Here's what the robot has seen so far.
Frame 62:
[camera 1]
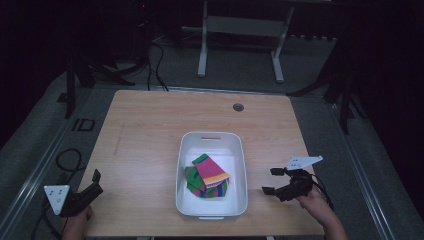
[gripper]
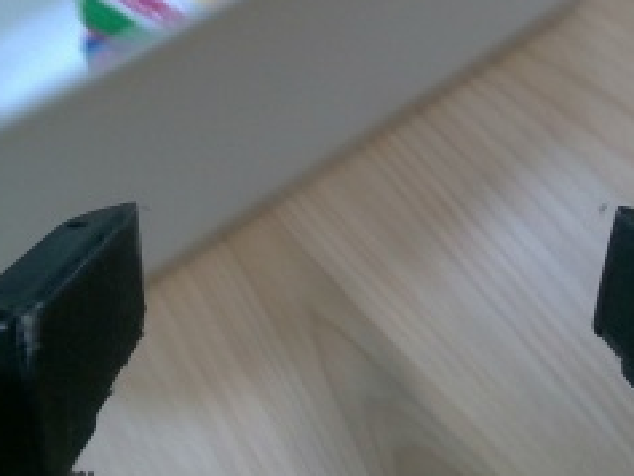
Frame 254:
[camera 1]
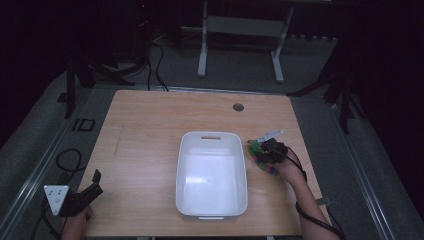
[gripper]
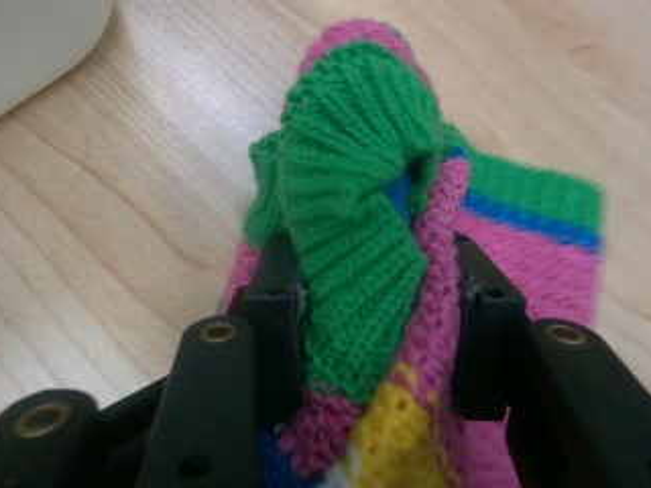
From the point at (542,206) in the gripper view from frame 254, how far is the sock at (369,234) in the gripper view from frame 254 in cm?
Roughly 6.0 cm.
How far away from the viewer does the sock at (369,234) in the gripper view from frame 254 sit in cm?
7.8 cm from the camera.
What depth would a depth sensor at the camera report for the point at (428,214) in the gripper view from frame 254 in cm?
Approximately 9.1 cm.
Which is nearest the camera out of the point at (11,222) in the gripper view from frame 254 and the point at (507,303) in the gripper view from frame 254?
The point at (507,303) in the gripper view from frame 254, I think.
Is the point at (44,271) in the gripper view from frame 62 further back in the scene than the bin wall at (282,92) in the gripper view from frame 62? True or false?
False.
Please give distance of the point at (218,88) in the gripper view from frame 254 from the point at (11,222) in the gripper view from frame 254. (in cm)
About 6.6 cm apart.
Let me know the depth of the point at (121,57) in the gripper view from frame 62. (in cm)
Close to 13.3 cm.
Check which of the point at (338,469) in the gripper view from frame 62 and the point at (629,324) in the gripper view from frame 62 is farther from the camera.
It would be the point at (338,469) in the gripper view from frame 62.
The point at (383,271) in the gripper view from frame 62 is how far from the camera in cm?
Estimated at 18.5 cm.
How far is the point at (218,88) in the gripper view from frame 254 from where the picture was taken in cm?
Close to 13.2 cm.
